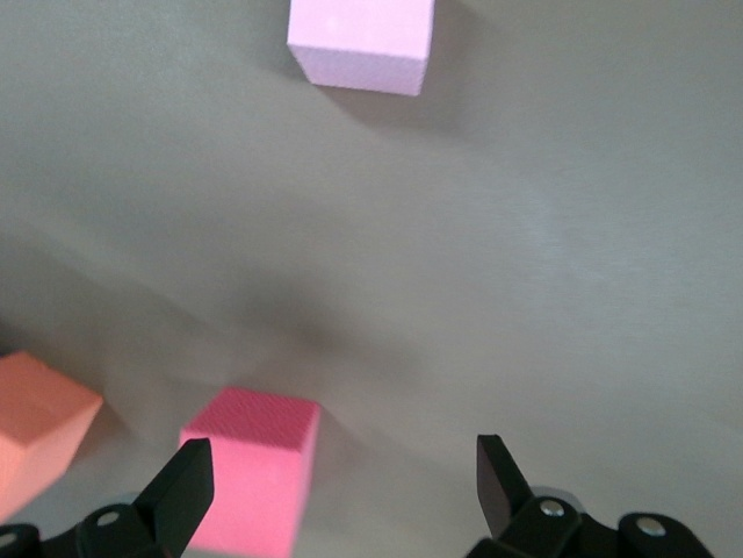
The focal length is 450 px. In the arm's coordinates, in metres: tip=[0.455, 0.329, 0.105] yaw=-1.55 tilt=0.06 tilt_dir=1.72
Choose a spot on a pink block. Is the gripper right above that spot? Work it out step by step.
Pink block: at (362, 41)
Spot straight below the gripper: (364, 359)
Gap right in the picture ≈ 0.005 m
Gap up in the picture ≈ 0.157 m
Picture right, in the arm's axes = (cos(yaw), sin(yaw)) = (cos(-1.55), sin(-1.55)) = (0.021, -1.000)
Picture up, in the arm's axes = (-sin(yaw), cos(yaw)) = (1.000, 0.021)
Move = gap right × picture right + gap up × picture up = 0.005 × (0.021, -1.000) + 0.157 × (1.000, 0.021) = (0.157, -0.002) m
New position = tip + move = (0.455, 0.329) + (0.157, -0.002) = (0.612, 0.327) m
Length of the move = √(0.157² + (-0.002)²) = 0.157 m
Lined up (within 0.02 m)? 0.157 ≥ 0.02, so no
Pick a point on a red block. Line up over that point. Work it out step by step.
Red block: at (250, 467)
Spot straight below the gripper: (364, 359)
Gap right in the picture ≈ -0.051 m
Gap up in the picture ≈ -0.035 m
Picture right, in the arm's axes = (cos(yaw), sin(yaw)) = (cos(-1.55), sin(-1.55)) = (0.021, -1.000)
Picture up, in the arm's axes = (-sin(yaw), cos(yaw)) = (1.000, 0.021)
Move = gap right × picture right + gap up × picture up = -0.051 × (0.021, -1.000) + (-0.035) × (1.000, 0.021) = (-0.036, 0.050) m
New position = tip + move = (0.455, 0.329) + (-0.036, 0.050) = (0.419, 0.379) m
Length of the move = √((-0.036)² + 0.050²) = 0.062 m
Lined up before the move (within 0.02 m)? 0.062 ≥ 0.02, so no
